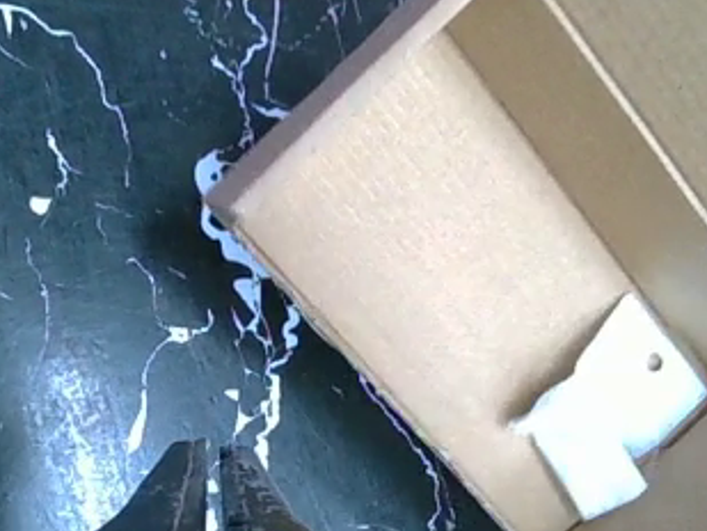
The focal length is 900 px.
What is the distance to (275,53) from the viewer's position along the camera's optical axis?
0.995 feet

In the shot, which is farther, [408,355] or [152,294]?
[408,355]

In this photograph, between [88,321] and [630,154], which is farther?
[630,154]

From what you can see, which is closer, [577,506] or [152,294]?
[152,294]

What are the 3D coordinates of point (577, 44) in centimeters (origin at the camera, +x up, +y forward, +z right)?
(6.0, 26.2, 6.0)

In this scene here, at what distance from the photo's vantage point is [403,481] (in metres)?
0.302

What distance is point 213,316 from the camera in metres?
0.280

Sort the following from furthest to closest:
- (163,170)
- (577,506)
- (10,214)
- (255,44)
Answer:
(577,506) > (255,44) > (163,170) > (10,214)

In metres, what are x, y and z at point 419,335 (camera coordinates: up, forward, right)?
(-0.024, 0.305, 0.021)

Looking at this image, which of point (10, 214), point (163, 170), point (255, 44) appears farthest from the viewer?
point (255, 44)

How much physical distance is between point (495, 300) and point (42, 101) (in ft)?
0.535

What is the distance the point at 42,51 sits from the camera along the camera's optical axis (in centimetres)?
26.7

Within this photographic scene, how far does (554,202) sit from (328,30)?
98mm

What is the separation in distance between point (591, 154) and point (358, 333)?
9.2 cm

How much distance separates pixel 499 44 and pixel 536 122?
3.1 cm

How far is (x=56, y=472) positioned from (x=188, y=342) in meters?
0.057

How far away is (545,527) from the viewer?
1.057 ft

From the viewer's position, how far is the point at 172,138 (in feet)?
0.927

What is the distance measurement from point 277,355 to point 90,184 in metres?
0.080

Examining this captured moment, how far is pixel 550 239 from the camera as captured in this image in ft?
1.061

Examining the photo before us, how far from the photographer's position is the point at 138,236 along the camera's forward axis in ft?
0.894

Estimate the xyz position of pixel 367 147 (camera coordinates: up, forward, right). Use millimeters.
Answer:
(37, 296, 4)

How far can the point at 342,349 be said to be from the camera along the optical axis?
27.6 cm
